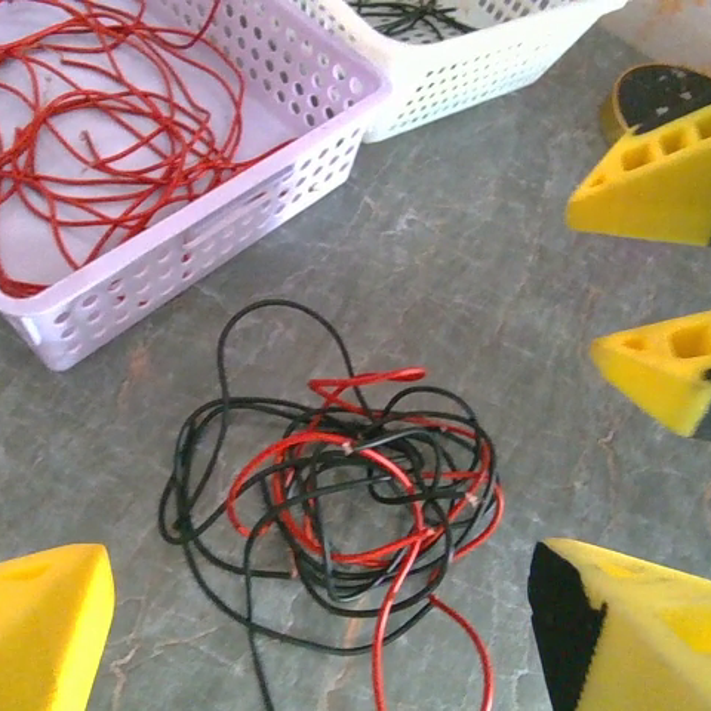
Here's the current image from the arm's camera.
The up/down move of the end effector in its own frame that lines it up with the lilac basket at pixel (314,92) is 6 cm up.
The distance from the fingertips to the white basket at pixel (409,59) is 31 cm.
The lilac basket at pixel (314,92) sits 36 cm from the gripper's fingertips.
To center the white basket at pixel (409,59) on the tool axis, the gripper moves 5 cm right and 8 cm up.
